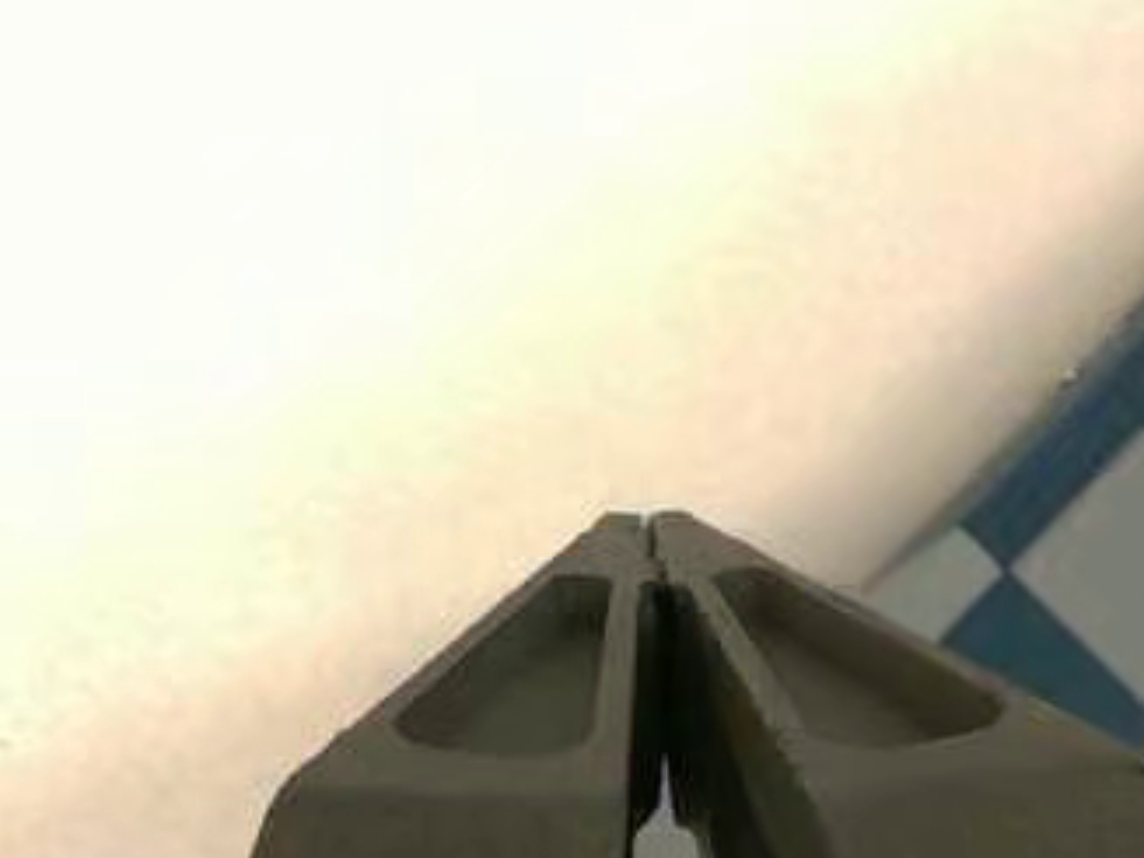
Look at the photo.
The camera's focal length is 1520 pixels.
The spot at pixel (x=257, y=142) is zero centimetres above the table.
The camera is thirty-two centimetres above the table.
